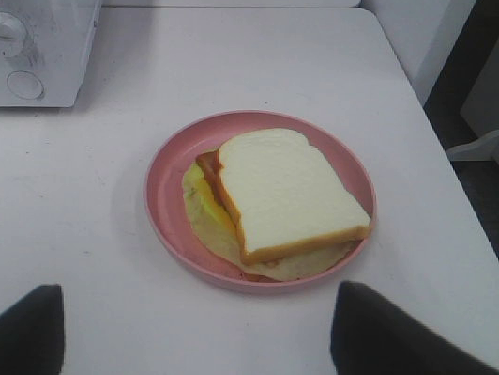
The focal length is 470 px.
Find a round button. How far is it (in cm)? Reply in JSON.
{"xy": [24, 84], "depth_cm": 49.3}
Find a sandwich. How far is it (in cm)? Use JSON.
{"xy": [268, 204], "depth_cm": 39.0}
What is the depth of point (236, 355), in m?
0.361
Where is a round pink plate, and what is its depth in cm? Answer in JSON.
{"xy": [205, 133], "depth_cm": 49.0}
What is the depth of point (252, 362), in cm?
35.8
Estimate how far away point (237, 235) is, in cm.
38.5
